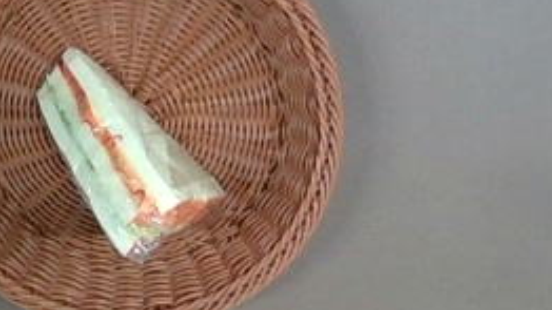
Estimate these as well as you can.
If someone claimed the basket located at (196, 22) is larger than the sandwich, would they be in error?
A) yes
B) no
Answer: B
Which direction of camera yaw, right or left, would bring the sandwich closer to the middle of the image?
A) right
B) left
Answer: B
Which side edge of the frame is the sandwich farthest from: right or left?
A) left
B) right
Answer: B
